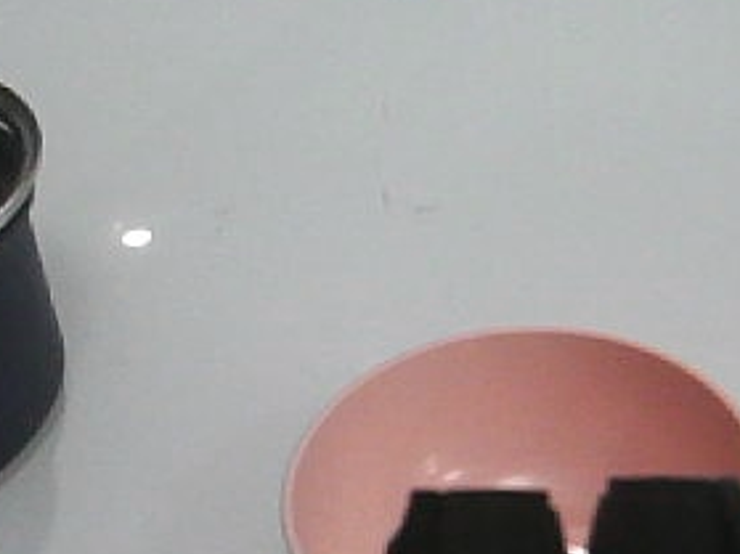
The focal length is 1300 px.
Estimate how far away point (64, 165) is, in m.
0.64
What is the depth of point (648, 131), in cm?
66.1
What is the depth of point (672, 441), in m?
0.41
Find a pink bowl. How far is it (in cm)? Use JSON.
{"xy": [515, 409], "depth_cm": 42.2}
